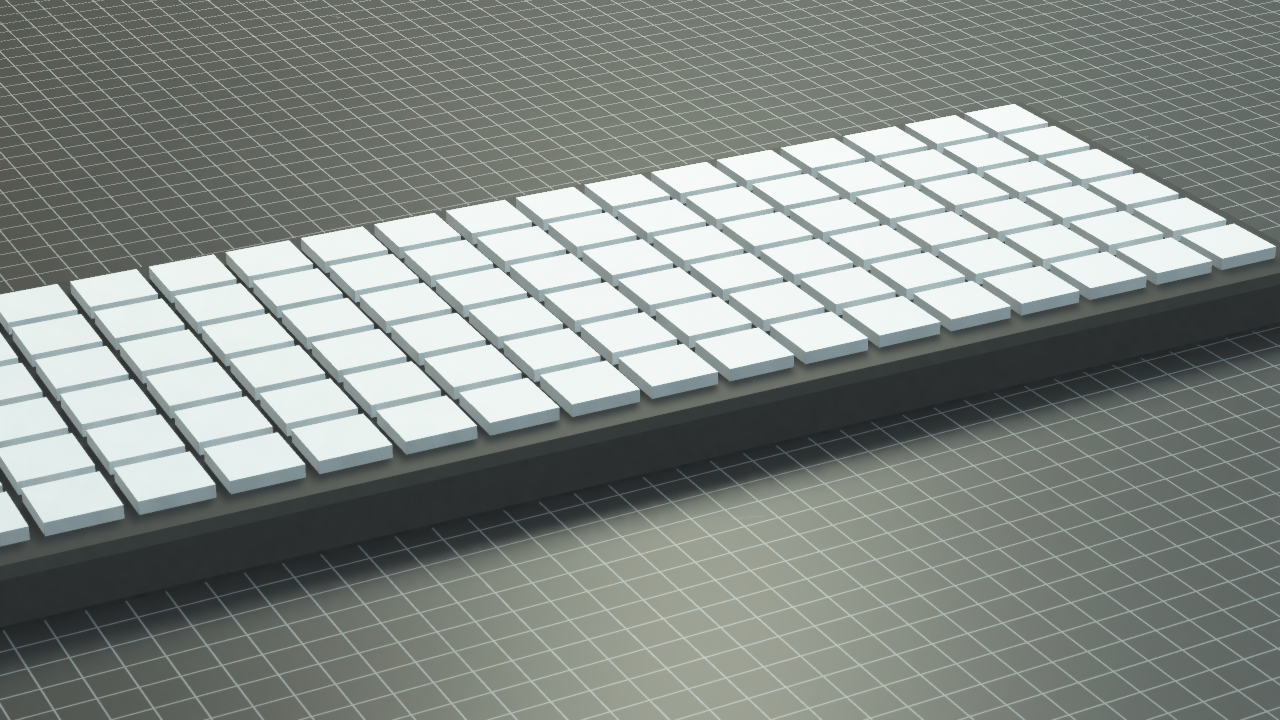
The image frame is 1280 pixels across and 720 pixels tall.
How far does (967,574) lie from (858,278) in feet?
0.363

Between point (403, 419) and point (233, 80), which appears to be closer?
point (403, 419)

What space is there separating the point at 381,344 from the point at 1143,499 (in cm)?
16.9

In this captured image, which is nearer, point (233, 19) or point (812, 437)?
point (812, 437)

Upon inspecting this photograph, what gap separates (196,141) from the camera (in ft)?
2.520

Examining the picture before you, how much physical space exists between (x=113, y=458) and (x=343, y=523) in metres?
0.049

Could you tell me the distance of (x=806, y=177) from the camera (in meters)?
0.697

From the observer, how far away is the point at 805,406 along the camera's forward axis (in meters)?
0.597

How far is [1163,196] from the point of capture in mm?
686

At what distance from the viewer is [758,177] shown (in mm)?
697

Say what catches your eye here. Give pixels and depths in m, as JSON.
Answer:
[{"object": "keyboard", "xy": [578, 343], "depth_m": 0.608}]

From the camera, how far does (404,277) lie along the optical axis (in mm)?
640

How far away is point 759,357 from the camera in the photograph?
23.67 inches

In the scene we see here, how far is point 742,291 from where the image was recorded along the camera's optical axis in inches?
24.93

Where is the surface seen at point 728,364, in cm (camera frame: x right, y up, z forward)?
(1.9, -0.1, 59.8)

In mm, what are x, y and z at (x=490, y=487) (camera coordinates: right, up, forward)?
(-31, -26, 567)

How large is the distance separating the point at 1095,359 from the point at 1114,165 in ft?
0.297

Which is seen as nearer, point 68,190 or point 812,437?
point 812,437
